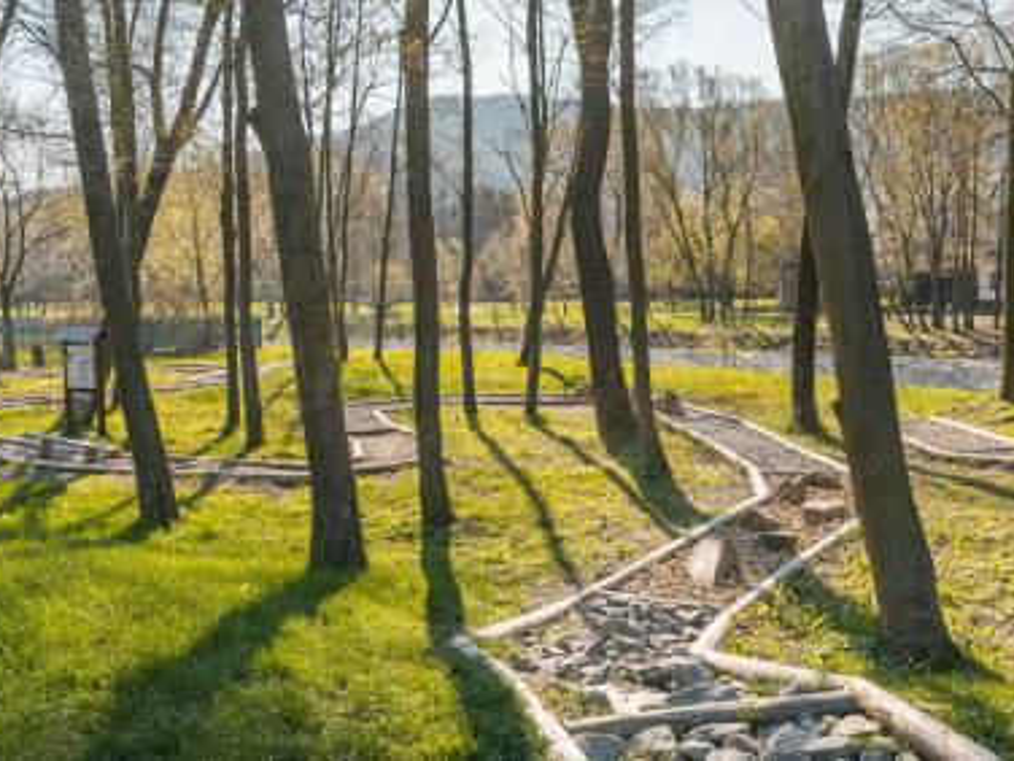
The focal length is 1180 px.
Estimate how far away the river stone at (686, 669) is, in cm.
576.2
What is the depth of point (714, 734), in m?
4.711
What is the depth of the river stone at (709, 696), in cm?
523.0
